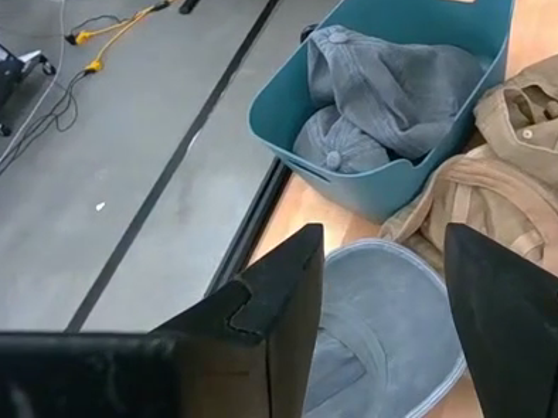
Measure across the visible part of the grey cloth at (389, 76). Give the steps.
True span ≈ 15.4 cm
Edge pixels: (316, 31), (454, 117)
Span in pixels = sqrt((454 - 316)^2 + (117 - 31)^2) = 163 px
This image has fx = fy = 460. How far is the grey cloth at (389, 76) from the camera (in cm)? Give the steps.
Distance from the camera = focal length * true span / span in pixels = 460 * 15.4 / 163 = 43.5 cm
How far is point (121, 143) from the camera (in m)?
2.35
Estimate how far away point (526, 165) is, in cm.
39.6
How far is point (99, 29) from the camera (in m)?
3.27
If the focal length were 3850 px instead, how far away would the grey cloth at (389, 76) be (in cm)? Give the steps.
Distance from the camera = focal length * true span / span in pixels = 3850 * 15.4 / 163 = 363.7 cm
